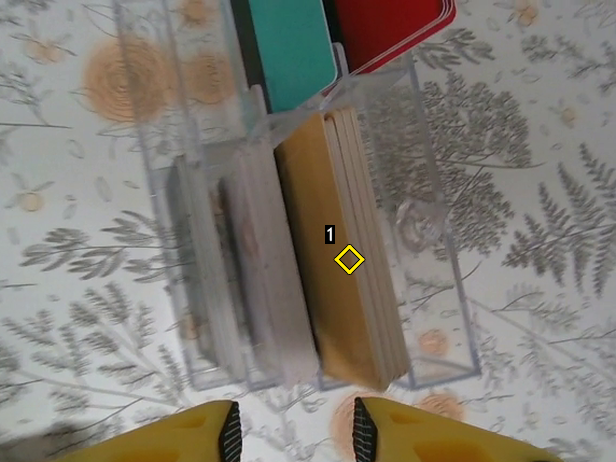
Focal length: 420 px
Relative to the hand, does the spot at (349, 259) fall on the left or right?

right

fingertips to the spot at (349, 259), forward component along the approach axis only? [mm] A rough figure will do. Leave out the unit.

48

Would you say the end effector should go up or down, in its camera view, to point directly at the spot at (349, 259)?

up

